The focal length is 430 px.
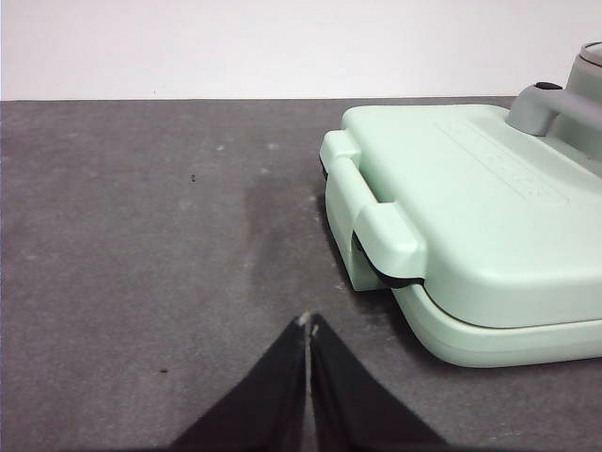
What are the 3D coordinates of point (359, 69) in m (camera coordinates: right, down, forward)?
(0.084, -0.256, 0.699)

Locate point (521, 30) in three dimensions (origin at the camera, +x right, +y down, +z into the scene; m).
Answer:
(0.352, -0.323, 0.708)

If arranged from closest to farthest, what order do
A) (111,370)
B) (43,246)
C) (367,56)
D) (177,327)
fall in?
1. (111,370)
2. (177,327)
3. (43,246)
4. (367,56)

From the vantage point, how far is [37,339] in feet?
0.878

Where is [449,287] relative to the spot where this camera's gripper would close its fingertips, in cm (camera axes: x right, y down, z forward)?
(6.9, 0.1, 8.9)

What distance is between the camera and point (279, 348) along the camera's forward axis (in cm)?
9.9

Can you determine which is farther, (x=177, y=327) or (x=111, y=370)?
(x=177, y=327)

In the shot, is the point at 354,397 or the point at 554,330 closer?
the point at 354,397

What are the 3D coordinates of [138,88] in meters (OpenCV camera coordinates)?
(-0.258, -0.211, 0.654)

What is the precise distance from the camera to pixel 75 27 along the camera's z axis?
596 millimetres

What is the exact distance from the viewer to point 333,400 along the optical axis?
79mm

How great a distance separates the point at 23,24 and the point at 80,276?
46.6cm

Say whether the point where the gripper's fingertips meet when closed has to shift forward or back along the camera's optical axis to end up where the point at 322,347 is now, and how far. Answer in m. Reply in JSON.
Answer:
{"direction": "back", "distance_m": 0.024}

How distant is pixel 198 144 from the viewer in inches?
20.87

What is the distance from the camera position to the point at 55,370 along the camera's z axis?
249mm

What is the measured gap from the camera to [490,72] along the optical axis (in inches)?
29.08

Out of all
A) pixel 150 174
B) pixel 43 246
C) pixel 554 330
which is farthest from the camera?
pixel 150 174

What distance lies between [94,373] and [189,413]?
0.213 feet

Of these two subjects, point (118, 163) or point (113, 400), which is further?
point (118, 163)

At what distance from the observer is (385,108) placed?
0.390 meters

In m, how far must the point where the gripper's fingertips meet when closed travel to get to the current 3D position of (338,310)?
0.178

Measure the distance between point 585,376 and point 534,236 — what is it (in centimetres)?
10.4

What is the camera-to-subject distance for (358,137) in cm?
34.0

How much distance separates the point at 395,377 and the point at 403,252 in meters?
0.079

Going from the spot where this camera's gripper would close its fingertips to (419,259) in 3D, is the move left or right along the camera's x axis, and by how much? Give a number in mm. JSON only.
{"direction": "right", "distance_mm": 58}

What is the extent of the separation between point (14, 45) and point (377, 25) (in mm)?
526
